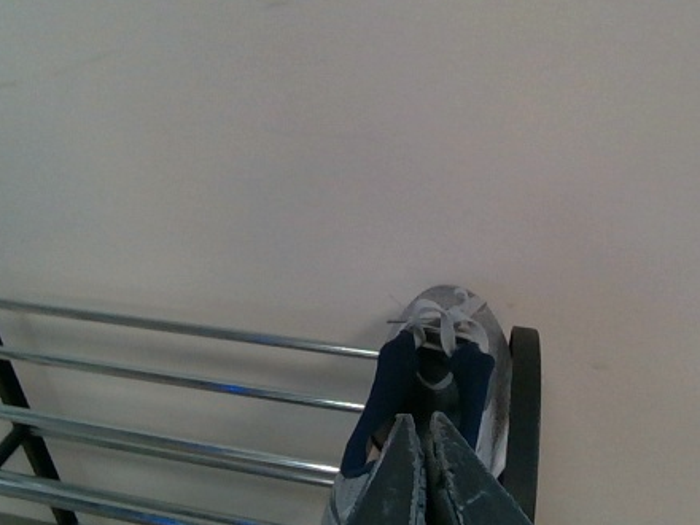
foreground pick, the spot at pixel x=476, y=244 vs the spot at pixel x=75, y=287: spot at pixel x=476, y=244
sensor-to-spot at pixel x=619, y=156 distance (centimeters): 44.0
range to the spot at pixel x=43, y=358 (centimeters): 54.4
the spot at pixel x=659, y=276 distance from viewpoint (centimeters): 47.5
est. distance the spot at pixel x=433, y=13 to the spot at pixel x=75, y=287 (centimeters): 40.9
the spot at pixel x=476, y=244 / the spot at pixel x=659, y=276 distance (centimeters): 14.1
